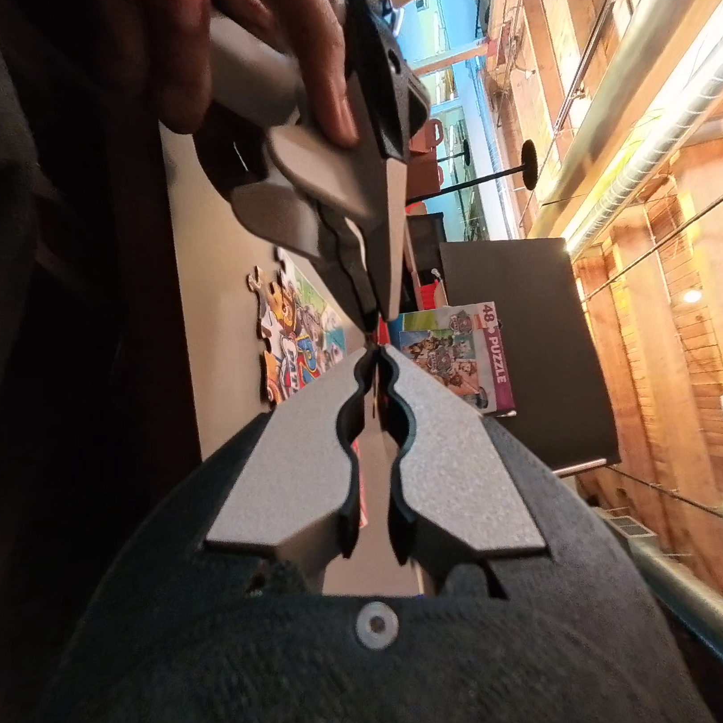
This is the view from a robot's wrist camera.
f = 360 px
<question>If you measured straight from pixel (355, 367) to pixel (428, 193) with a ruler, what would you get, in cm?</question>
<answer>280.8cm</answer>
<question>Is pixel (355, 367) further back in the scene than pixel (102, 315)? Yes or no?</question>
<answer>no</answer>
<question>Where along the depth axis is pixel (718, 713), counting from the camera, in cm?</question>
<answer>363.5cm</answer>
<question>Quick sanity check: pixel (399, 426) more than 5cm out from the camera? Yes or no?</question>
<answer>yes</answer>
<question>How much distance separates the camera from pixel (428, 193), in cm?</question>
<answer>261.2cm</answer>
